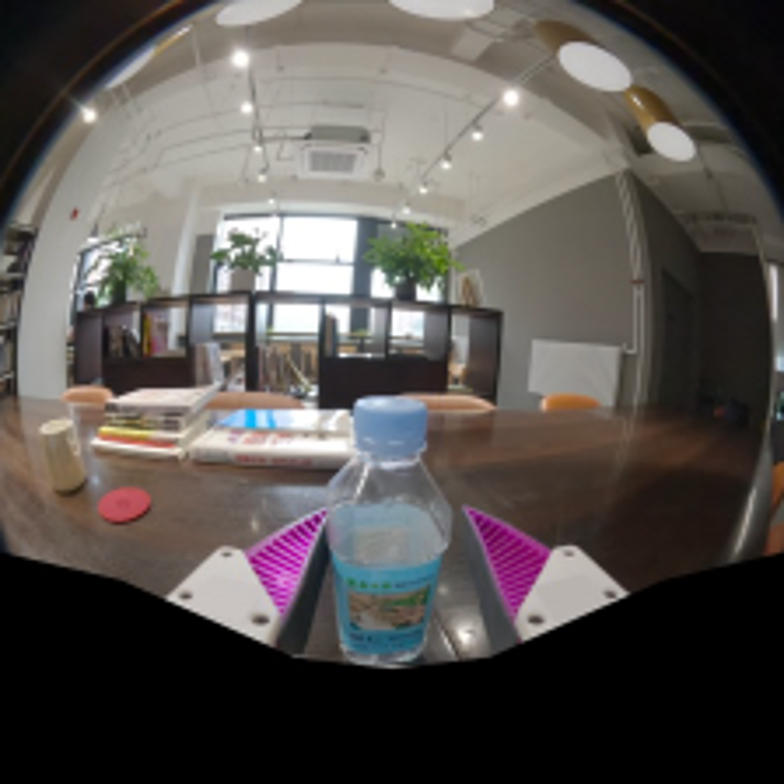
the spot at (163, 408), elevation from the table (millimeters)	69
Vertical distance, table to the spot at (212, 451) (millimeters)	18
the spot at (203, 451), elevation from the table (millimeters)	17
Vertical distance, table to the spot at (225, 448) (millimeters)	24
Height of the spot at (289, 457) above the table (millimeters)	16
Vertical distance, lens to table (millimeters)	203
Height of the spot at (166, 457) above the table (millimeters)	0
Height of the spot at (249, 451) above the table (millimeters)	23
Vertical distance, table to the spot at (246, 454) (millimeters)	18
